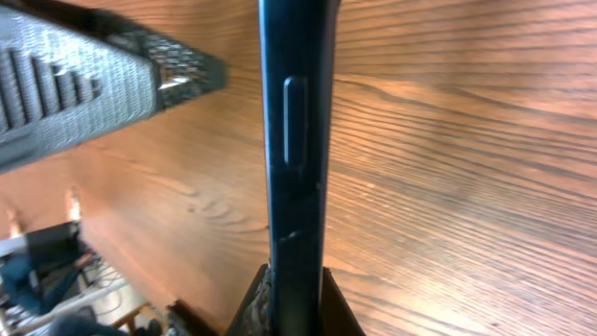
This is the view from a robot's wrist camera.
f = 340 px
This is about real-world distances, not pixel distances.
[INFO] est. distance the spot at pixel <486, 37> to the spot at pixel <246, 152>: 24.3 cm.
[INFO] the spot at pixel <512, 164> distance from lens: 20.6 cm.
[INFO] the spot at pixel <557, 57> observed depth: 18.0 cm.
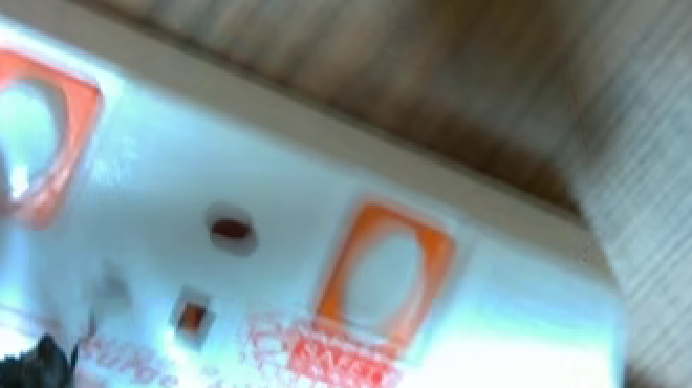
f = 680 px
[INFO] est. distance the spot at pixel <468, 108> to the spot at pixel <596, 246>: 3.3 cm.
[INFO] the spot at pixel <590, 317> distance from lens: 10.5 cm.
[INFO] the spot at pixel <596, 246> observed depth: 11.4 cm.
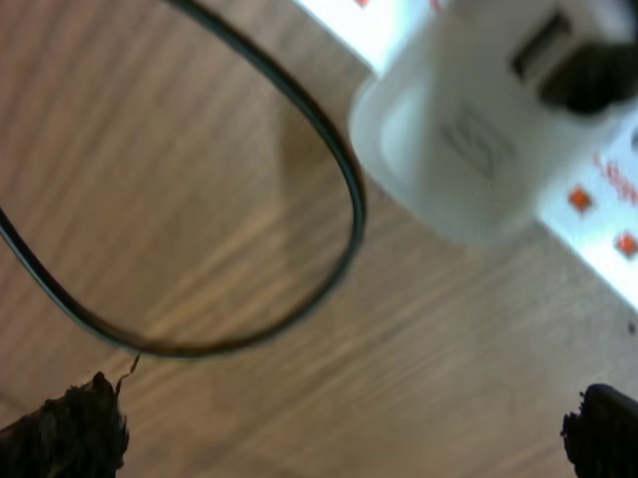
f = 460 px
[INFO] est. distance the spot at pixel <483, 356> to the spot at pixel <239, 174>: 12.5 cm.
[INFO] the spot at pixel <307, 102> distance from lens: 15.8 cm.
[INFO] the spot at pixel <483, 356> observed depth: 19.2 cm.
